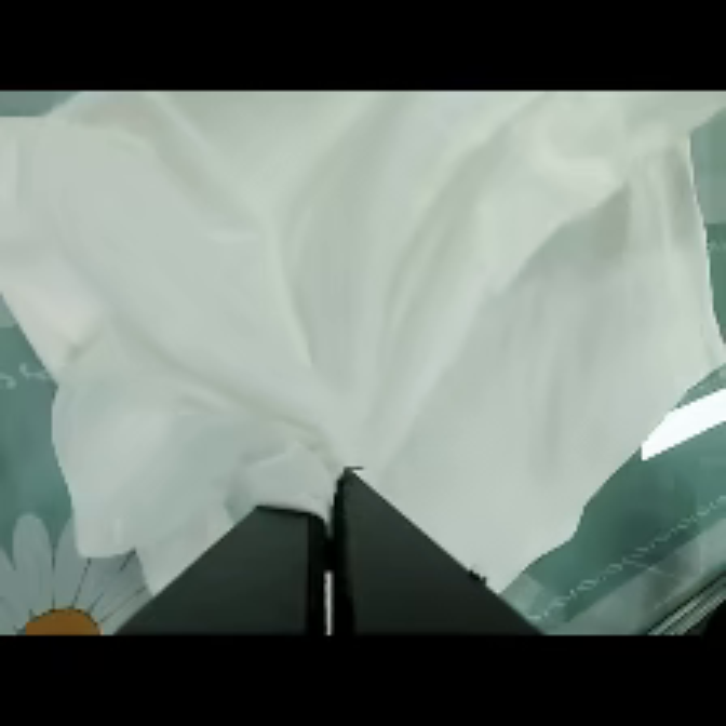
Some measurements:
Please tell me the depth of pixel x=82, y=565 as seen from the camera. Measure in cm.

31.0

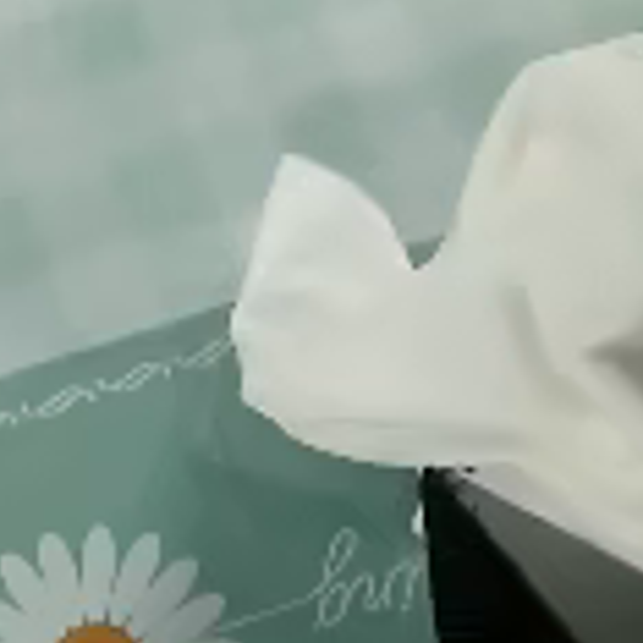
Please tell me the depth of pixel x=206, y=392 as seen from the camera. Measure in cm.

56.9

